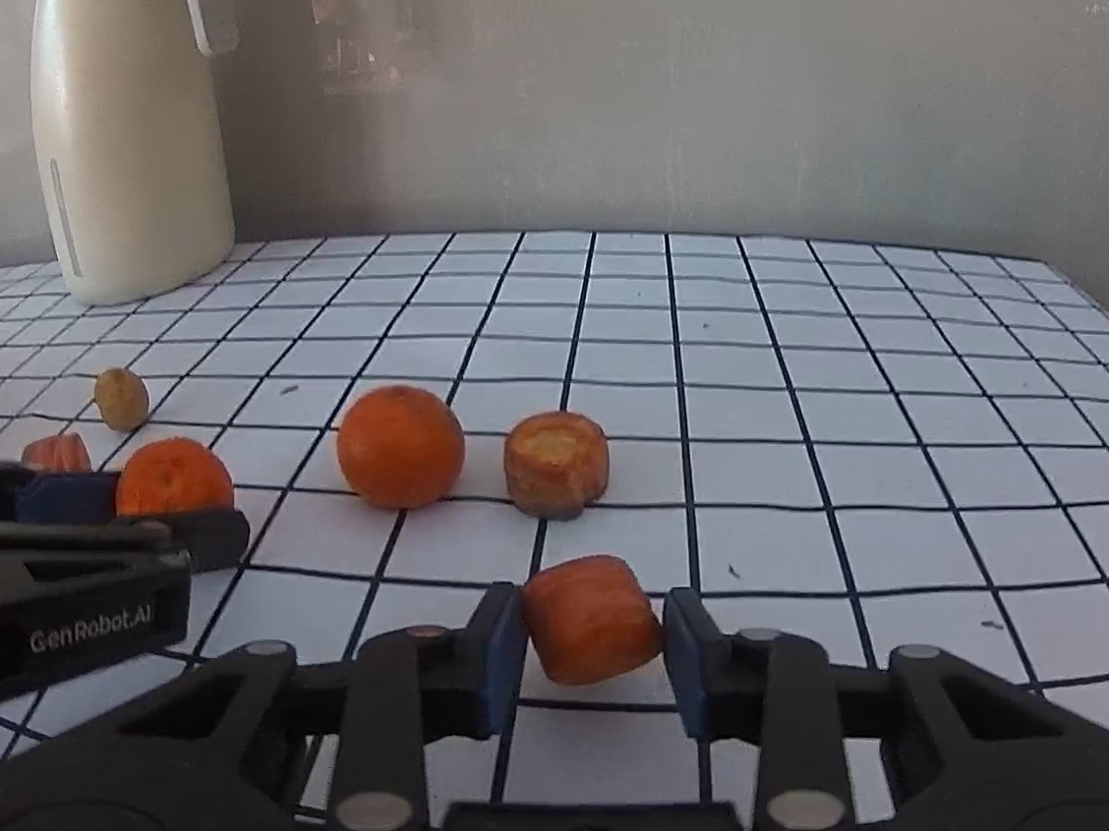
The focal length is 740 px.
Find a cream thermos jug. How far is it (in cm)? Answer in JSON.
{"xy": [132, 4], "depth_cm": 32.7}
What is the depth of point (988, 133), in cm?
45.4
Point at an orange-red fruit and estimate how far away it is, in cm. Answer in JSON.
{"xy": [591, 620], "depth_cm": 13.5}
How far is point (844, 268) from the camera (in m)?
0.438
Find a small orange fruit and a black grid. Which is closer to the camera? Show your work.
Small orange fruit: pixel (400, 438), depth ≈ 23.1 cm
Black grid: pixel (875, 447), depth ≈ 27.4 cm
Depths: 23.1 < 27.4
Answer: small orange fruit
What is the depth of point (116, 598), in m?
0.126
